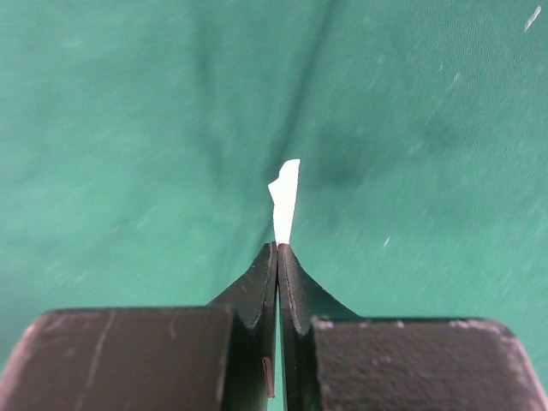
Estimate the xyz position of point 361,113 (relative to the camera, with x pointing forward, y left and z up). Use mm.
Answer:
(142, -34, 41)

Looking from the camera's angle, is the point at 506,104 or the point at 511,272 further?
the point at 511,272

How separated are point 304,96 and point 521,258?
153 mm

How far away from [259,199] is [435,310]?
13.9 cm

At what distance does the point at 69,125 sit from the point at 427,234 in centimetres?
18.5

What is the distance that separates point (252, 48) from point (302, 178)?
6.2 cm

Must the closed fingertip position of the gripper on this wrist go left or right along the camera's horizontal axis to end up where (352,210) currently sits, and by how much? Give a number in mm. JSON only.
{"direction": "right", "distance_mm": 38}

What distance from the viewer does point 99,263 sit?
209 mm

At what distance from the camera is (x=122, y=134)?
0.505ft

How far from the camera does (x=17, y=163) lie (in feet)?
0.547

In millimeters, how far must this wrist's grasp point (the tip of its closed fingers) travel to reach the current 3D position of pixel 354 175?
51

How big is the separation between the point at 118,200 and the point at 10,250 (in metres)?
0.091

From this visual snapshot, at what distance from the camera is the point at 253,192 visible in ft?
0.556

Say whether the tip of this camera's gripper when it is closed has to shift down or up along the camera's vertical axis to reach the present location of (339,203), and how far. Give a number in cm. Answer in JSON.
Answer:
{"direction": "up", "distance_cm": 2.2}

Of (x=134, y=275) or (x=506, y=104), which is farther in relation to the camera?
(x=134, y=275)

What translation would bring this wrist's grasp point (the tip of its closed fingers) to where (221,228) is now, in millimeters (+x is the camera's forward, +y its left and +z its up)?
(36, 31, 8)

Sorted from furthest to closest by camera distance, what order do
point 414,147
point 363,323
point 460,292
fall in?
point 460,292 → point 414,147 → point 363,323

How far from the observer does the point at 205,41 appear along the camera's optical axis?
5.03 inches

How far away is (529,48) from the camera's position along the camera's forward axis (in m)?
0.123

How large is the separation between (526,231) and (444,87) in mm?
97

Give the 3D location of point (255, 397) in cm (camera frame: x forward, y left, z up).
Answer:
(6.3, 0.5, -3.5)

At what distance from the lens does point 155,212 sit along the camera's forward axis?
0.181m

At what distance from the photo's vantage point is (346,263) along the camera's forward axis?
0.644 ft

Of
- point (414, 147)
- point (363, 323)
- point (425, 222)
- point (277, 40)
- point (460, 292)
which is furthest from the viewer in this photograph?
point (460, 292)

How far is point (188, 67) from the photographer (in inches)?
5.27

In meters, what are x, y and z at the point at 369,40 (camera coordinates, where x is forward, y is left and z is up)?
(0.124, -0.033, 0.063)

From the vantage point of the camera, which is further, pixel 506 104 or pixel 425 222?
pixel 425 222
